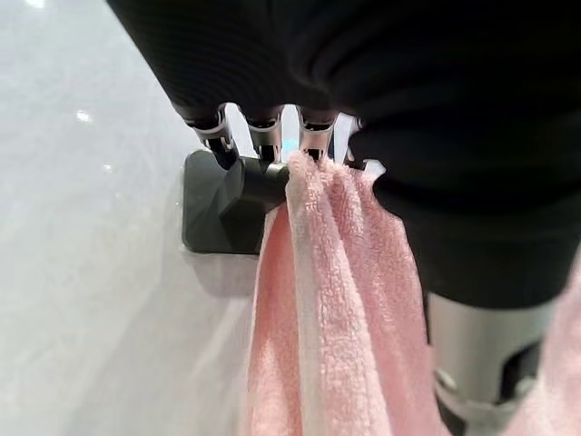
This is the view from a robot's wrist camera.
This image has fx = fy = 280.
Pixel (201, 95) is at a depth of 0.090 metres.
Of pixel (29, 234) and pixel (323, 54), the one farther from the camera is pixel (29, 234).
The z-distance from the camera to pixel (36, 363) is 0.160 metres.
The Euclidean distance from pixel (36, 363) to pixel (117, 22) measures 0.229 metres.
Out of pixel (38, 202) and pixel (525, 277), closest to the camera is pixel (525, 277).
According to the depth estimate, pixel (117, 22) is 0.201 metres from the camera.
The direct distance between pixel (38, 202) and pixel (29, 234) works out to 0.020 metres.
